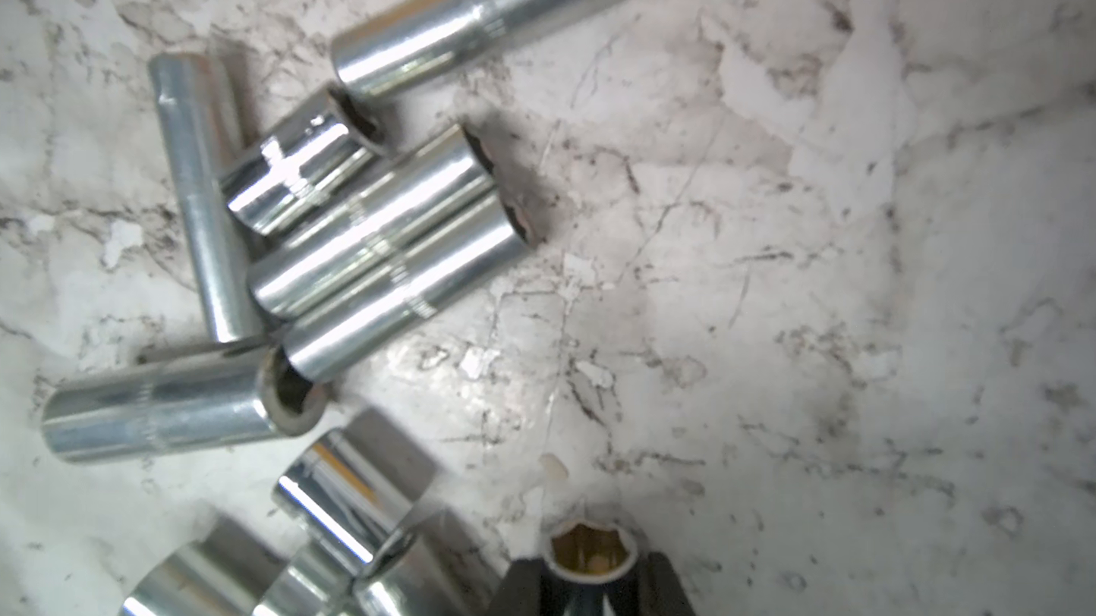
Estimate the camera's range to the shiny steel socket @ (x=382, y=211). 8.6 cm from the camera.
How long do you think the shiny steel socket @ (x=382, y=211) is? About 4.8 cm.
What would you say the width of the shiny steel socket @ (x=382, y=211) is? About 1.4 cm, judging by the image.
